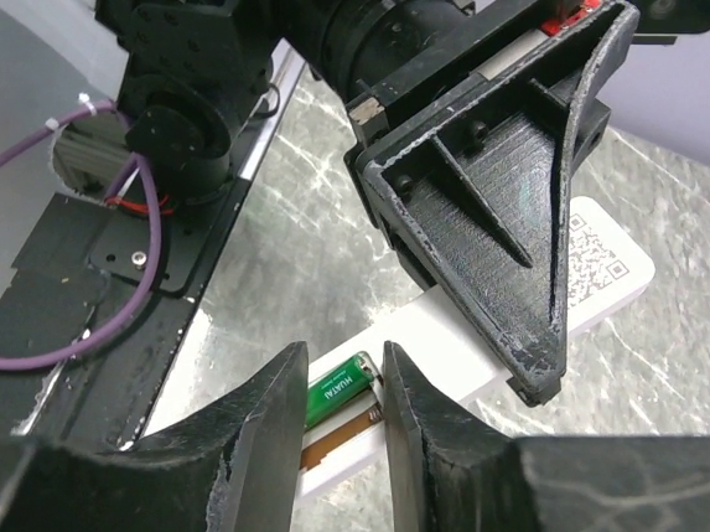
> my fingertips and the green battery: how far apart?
About 8 mm.
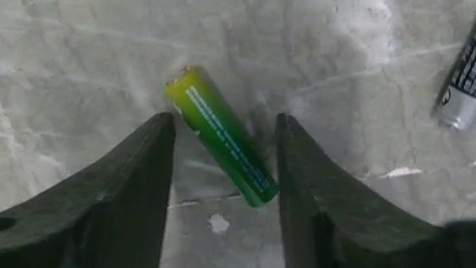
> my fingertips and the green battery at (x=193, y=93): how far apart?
About 13 mm.
